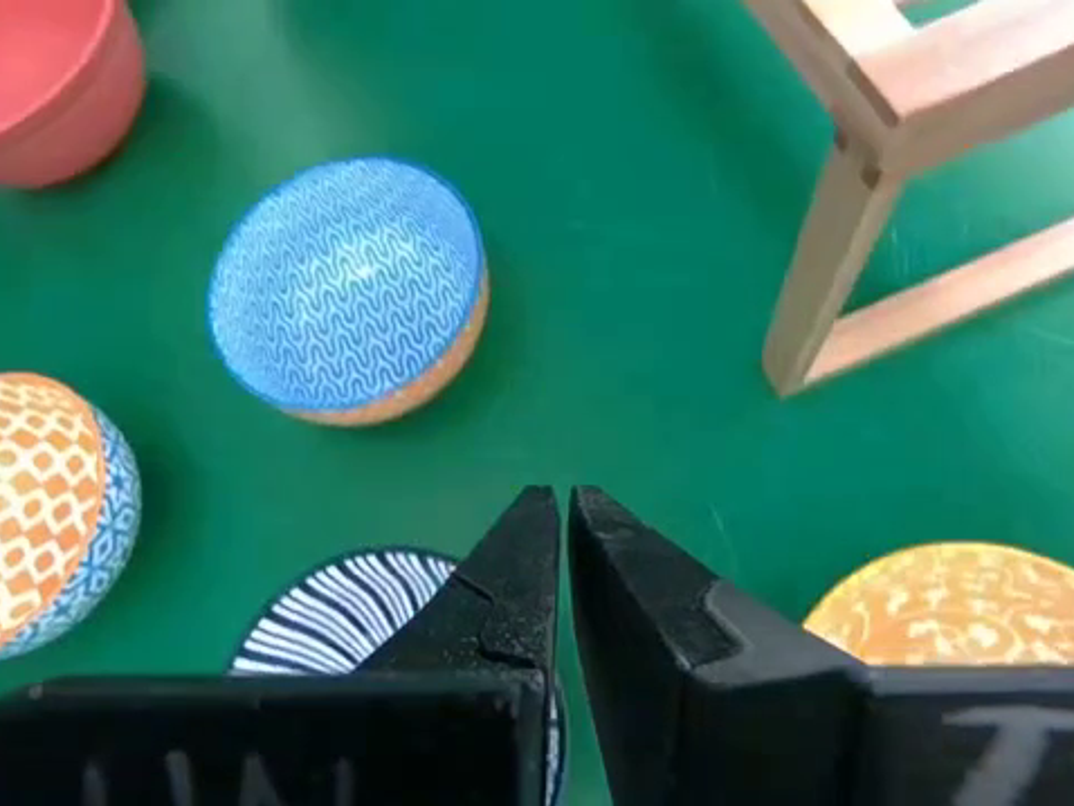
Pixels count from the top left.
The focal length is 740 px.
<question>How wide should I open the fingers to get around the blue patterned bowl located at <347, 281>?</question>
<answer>Something like 4.6 inches.</answer>
